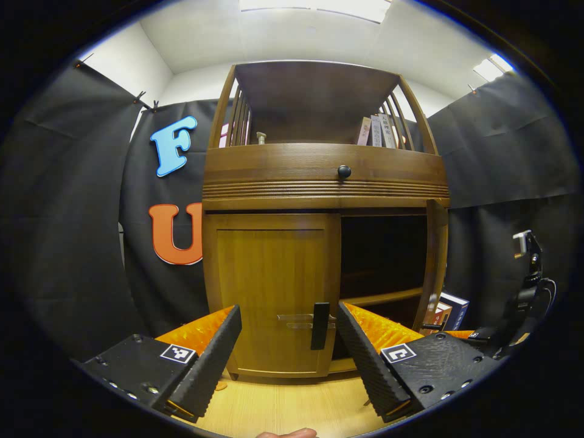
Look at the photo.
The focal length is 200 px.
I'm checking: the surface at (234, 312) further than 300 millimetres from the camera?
No.
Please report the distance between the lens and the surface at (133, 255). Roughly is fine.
634 millimetres.
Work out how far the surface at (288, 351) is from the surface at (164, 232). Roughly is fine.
692 millimetres.
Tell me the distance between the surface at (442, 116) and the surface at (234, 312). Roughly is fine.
1496 millimetres.
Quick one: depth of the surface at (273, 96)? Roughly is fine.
618 millimetres.
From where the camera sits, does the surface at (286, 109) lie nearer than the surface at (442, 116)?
Yes.
